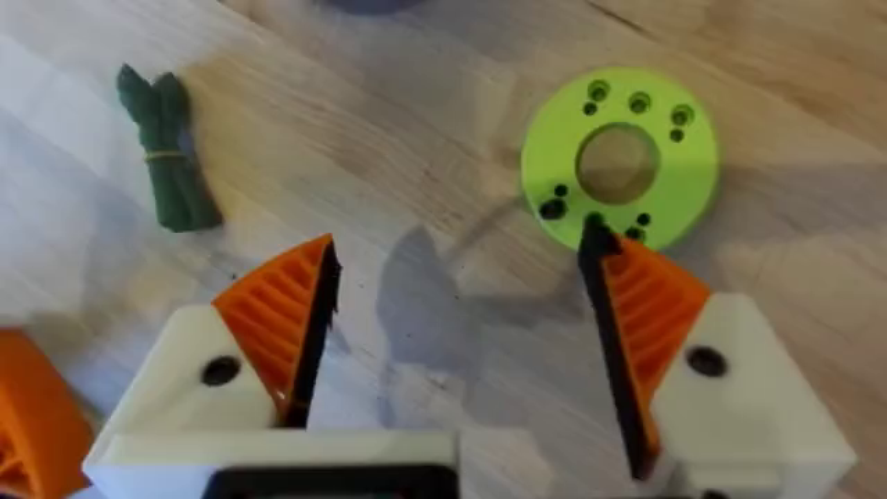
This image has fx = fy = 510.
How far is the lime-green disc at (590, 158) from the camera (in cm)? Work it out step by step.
Physical size ≈ 9.0 cm
Endpoints: (521, 158), (717, 158)
Size in pixels = 717 - 521 = 196 px
Depth = focal length · physical size / size in pixels = 510 · 9.0 / 196 = 23.4 cm
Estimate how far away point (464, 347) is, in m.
0.281
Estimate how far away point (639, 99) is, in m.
0.245
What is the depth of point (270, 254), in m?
0.308
